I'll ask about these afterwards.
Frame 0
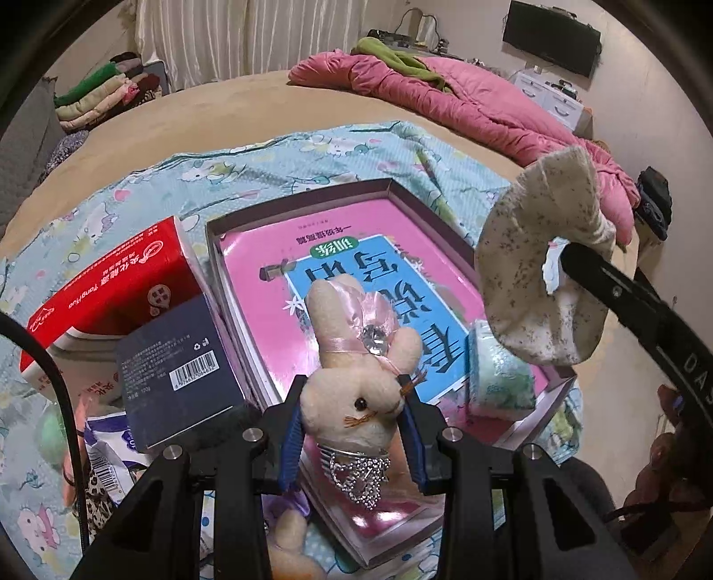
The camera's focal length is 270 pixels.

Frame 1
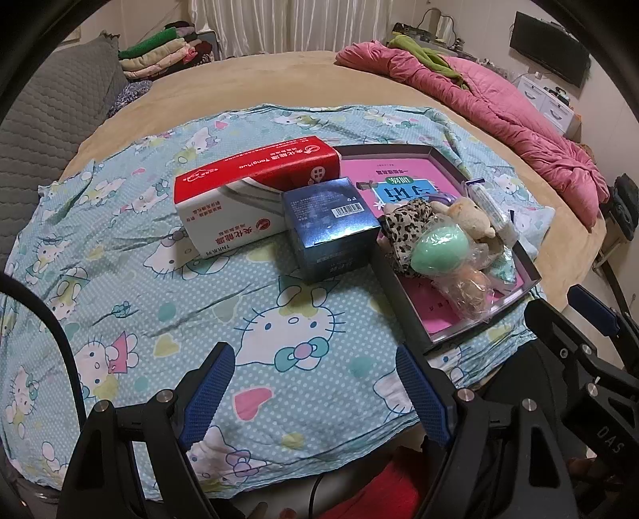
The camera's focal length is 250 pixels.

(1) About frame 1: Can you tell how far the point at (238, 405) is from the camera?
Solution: The estimated depth of the point at (238, 405) from the camera is 18.3 cm.
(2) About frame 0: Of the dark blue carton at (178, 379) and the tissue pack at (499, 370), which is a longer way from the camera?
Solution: Of the pair the dark blue carton at (178, 379) and the tissue pack at (499, 370), the one farther out is the tissue pack.
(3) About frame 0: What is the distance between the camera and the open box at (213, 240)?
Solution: The open box at (213, 240) has a depth from the camera of 22.8 cm.
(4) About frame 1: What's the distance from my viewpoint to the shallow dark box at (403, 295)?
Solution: Along the camera's viewing axis, the shallow dark box at (403, 295) is 21.3 cm out.
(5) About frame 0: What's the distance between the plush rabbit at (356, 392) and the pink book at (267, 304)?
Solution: The distance of the plush rabbit at (356, 392) from the pink book at (267, 304) is about 14.5 cm.
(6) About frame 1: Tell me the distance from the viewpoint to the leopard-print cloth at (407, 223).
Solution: The photo places the leopard-print cloth at (407, 223) at a depth of 21.3 cm.
